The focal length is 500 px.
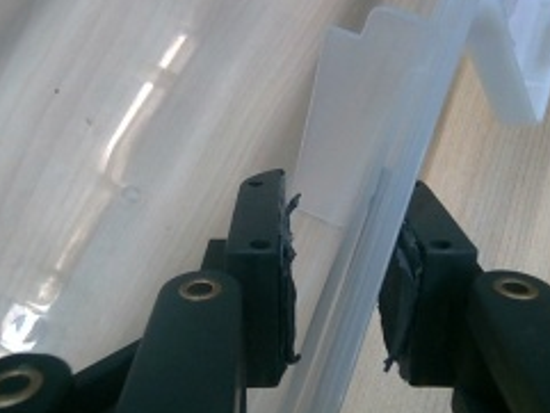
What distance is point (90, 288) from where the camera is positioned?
165mm

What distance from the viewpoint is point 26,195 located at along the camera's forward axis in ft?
0.577

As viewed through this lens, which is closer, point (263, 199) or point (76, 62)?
point (263, 199)

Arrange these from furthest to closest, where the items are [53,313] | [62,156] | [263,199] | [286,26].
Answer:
[286,26], [62,156], [53,313], [263,199]

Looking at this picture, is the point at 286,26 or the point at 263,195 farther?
the point at 286,26

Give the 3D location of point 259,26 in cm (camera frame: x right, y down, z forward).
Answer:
(-0.6, -7.5, 20.8)

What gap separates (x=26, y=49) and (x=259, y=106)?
94 mm

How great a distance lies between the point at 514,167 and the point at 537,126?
0.076ft

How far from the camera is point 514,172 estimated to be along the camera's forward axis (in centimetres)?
19.0

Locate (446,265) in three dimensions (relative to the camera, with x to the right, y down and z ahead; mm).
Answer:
(28, 10, 80)

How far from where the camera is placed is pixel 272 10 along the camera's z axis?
211 mm

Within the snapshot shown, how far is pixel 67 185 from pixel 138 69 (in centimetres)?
5.4

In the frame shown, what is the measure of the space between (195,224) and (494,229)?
0.109 metres

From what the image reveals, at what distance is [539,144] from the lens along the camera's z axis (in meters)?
0.195

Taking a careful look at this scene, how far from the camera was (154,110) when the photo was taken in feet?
0.626

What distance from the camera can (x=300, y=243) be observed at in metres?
0.174

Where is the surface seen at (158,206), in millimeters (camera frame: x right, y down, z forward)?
(-41, 0, 177)

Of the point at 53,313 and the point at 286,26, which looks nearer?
the point at 53,313

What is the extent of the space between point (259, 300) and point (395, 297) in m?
0.026

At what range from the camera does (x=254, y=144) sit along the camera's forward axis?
7.38 inches

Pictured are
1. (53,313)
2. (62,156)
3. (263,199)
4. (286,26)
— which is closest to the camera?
(263,199)

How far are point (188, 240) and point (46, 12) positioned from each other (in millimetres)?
114

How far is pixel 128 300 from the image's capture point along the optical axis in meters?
0.164
